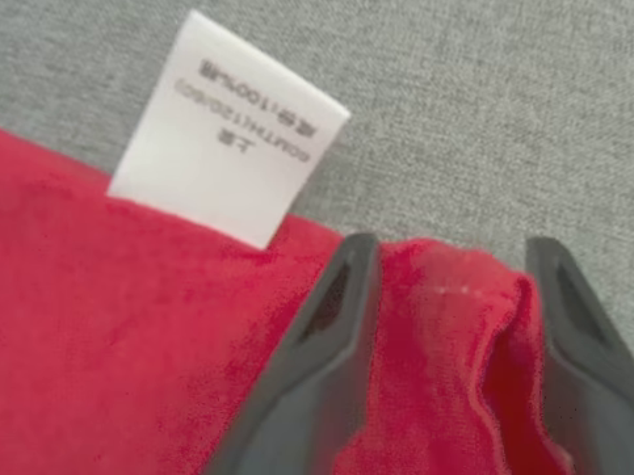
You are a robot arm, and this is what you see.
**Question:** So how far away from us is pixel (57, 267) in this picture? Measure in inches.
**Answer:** 4.7in

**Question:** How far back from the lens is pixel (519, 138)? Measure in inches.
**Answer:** 4.8in

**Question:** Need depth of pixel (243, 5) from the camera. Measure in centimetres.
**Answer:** 13.6cm

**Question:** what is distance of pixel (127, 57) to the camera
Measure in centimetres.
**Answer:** 13.2cm

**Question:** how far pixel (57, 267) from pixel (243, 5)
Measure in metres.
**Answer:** 0.062m

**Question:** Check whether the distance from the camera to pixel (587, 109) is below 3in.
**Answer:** no

